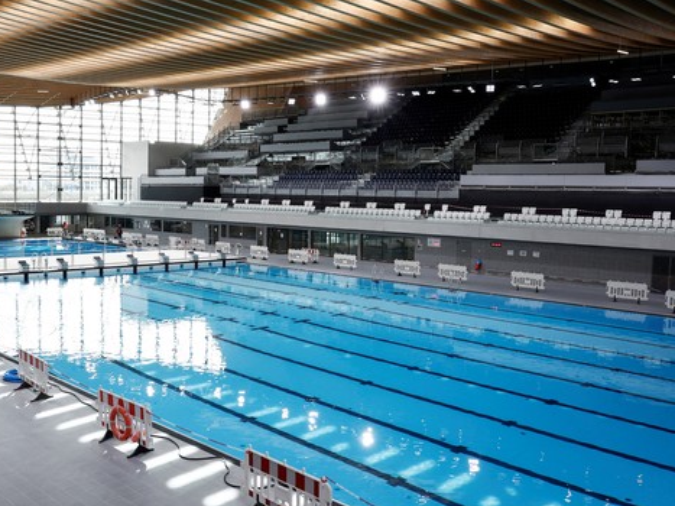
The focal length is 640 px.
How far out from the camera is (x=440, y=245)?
2463cm

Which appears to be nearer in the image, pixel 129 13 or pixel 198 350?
pixel 198 350

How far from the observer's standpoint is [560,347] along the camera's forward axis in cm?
1422

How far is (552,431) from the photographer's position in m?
9.40

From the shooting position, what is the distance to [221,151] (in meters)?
40.5

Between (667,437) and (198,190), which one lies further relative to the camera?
(198,190)

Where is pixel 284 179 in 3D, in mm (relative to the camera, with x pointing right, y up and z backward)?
(-2891, 3887, -33800)

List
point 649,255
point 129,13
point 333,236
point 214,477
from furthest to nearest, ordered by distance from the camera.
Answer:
point 333,236 → point 649,255 → point 129,13 → point 214,477

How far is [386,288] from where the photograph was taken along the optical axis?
2103 centimetres

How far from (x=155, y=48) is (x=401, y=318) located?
12.0 m

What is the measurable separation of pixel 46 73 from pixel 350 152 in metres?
15.2

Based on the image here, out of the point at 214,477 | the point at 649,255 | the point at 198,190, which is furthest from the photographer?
the point at 198,190

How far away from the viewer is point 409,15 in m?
16.3

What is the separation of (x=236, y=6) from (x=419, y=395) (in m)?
10.4

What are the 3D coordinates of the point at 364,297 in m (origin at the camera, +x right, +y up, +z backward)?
(0.79, -1.33, -19.41)

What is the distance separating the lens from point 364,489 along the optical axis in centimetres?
711

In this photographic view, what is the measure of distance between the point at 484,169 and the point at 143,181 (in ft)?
73.2

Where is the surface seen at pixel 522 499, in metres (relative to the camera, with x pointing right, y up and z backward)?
(1.99, -2.69, -7.19)

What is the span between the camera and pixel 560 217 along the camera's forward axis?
21.8 meters

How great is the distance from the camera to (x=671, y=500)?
290 inches

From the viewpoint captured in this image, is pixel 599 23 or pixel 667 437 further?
pixel 599 23

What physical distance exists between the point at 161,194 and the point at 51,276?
59.0 feet

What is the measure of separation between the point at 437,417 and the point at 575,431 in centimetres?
191
